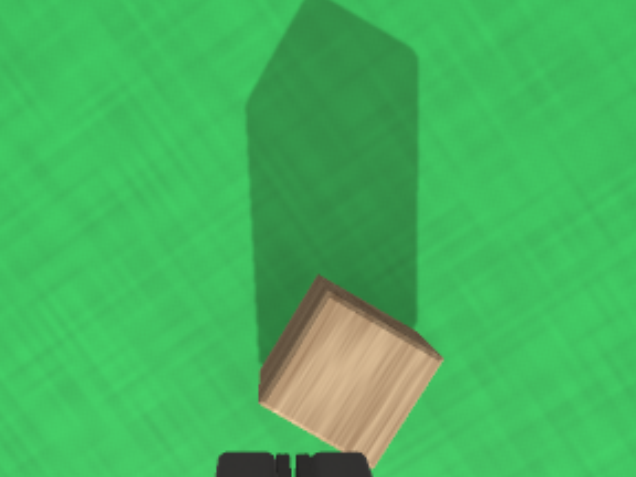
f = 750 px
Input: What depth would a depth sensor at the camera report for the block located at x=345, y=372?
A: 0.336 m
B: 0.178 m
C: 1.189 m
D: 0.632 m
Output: B
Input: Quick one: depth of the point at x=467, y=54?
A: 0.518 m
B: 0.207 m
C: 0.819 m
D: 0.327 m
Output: B
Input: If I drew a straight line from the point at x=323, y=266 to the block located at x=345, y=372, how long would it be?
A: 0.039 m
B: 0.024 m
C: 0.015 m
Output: A
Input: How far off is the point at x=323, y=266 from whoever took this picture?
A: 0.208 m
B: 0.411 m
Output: A
